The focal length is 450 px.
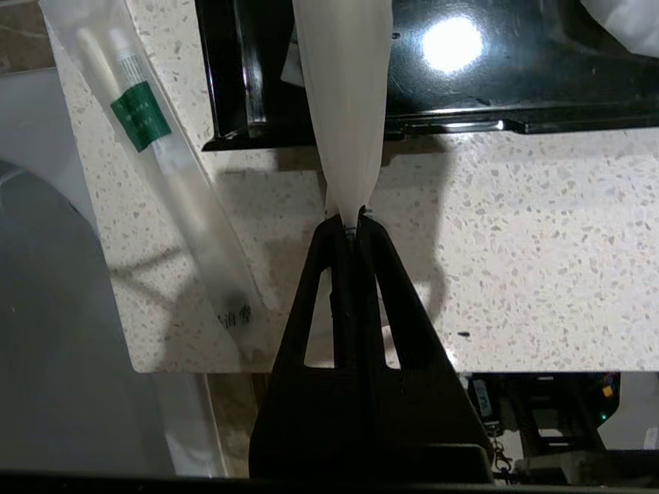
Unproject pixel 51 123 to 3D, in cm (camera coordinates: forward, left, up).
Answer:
(49.1, 31.4, 14.0)

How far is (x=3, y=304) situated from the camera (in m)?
0.993

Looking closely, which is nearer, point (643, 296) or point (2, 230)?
point (643, 296)

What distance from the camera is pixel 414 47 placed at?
0.205 metres

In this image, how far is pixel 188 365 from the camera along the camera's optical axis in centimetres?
28.5

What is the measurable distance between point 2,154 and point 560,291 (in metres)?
0.584

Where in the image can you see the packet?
[346,103]

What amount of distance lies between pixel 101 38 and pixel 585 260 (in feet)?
0.890

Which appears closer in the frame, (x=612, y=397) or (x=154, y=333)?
(x=154, y=333)

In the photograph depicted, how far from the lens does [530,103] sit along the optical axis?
8.09 inches

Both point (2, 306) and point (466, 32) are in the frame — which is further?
point (2, 306)

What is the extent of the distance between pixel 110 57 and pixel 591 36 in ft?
0.734

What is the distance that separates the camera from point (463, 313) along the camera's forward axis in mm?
251

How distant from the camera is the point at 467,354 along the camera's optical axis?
0.259 m

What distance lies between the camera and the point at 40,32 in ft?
1.632

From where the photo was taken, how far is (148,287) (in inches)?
10.63

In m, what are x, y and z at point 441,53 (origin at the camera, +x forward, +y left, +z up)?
(0.204, -0.050, 0.087)

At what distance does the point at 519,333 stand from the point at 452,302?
41 mm
